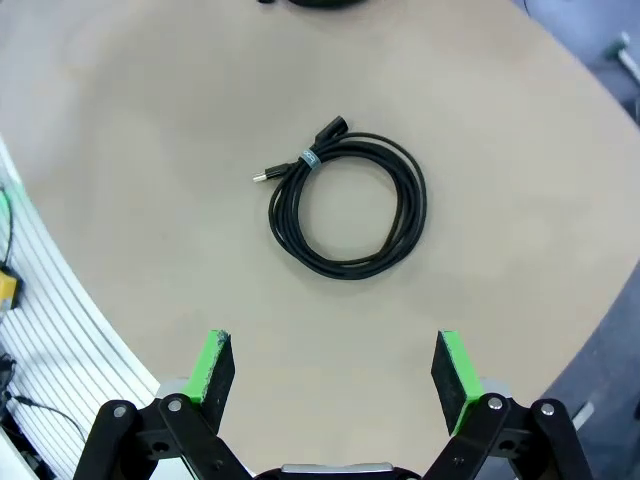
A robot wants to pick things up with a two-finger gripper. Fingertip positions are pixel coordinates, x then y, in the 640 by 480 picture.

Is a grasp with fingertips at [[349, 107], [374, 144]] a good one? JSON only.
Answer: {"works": false, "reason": "finger_hits_object"}

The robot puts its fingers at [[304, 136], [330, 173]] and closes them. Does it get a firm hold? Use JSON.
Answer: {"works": true}

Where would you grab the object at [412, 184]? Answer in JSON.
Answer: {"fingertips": [[260, 220], [313, 208]]}

